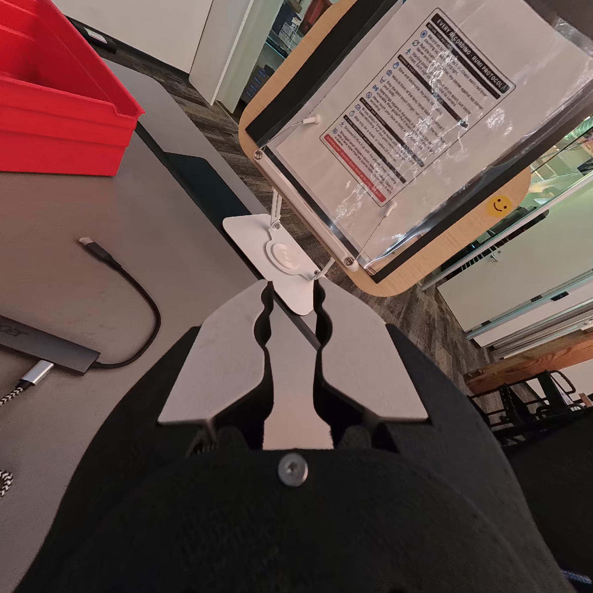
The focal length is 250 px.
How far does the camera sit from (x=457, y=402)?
0.219 ft

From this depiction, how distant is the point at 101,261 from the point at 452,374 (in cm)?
301.1

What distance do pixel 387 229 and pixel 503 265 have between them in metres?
4.383

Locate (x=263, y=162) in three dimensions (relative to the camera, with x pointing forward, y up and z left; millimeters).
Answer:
(335, 180, 44)

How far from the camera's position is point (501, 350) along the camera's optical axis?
3933 millimetres

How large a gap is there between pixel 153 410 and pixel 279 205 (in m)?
0.432

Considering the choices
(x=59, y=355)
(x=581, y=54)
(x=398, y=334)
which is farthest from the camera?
(x=581, y=54)

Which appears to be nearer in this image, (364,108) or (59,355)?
(59,355)

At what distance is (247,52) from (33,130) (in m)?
3.547

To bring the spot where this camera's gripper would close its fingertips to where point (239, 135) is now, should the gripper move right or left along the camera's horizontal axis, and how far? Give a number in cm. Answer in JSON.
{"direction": "left", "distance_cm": 8.1}

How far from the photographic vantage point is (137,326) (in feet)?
0.835

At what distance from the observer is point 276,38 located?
2.716 meters

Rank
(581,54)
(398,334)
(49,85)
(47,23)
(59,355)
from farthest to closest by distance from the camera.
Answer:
1. (49,85)
2. (47,23)
3. (581,54)
4. (59,355)
5. (398,334)

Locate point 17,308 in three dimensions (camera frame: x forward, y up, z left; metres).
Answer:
(0.205, -0.010, 0.230)

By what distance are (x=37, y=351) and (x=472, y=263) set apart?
491.5 cm

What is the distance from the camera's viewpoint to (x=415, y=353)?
0.270 feet

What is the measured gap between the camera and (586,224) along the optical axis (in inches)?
119.05

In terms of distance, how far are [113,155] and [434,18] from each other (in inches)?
16.29

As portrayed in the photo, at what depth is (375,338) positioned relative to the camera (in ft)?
0.290

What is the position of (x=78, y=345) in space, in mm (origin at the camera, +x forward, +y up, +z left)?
(210, -41, 184)

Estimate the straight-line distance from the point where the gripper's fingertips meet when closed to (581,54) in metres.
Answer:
0.386

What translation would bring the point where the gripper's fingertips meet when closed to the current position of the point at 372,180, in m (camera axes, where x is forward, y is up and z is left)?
(0.176, 0.143, -0.099)

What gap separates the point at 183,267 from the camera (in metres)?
0.332

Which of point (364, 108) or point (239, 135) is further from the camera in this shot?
point (239, 135)

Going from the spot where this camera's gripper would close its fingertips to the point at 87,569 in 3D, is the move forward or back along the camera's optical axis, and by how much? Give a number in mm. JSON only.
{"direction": "back", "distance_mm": 106}

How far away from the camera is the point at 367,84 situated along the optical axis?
31.0 cm

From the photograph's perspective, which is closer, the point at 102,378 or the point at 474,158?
the point at 102,378
